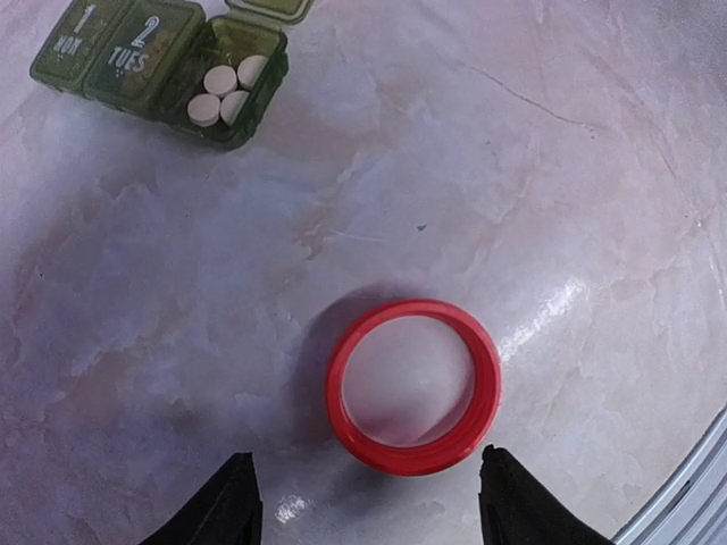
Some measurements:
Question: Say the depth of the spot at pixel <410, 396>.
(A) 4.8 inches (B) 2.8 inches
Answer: A

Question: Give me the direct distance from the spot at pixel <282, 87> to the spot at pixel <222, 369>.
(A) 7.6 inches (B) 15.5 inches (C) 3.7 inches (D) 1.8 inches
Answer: C

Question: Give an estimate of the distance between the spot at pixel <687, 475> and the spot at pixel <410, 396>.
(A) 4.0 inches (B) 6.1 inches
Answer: B

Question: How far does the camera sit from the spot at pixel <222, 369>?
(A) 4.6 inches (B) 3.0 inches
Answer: A

